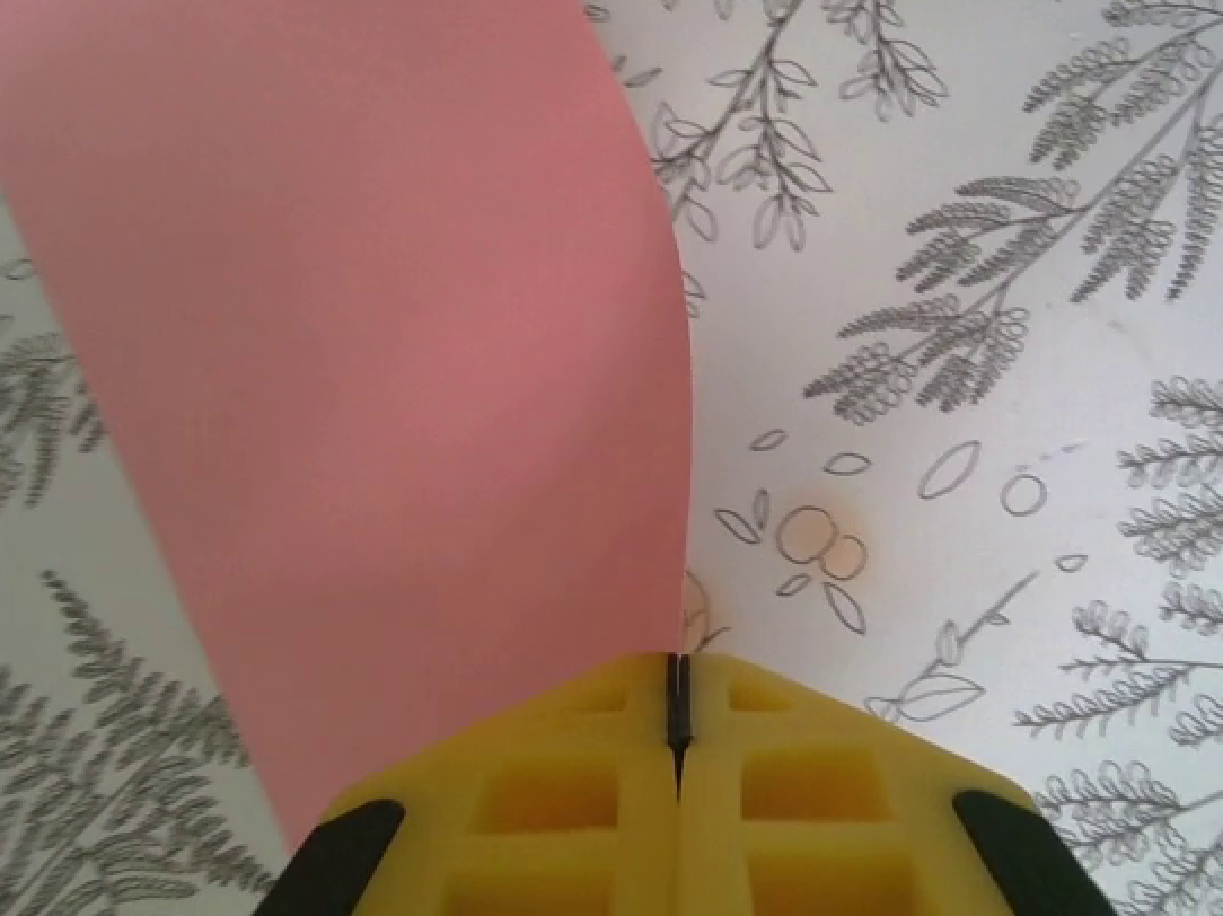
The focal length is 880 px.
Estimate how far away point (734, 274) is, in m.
0.133
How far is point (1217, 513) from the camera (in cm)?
12.7
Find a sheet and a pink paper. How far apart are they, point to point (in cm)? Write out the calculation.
Sheet: pixel (1088, 576), depth: about 12.8 cm
Pink paper: pixel (289, 93), depth: about 13.5 cm
Difference in the image plane: about 14.1 cm
Depth difference = 13.5 - 12.8 = 0.7 cm
Distance = sqrt(difference in the image plane^2 + depth difference^2) = sqrt(14.1^2 + 0.7^2) = 14.1 cm
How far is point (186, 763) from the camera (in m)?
0.134
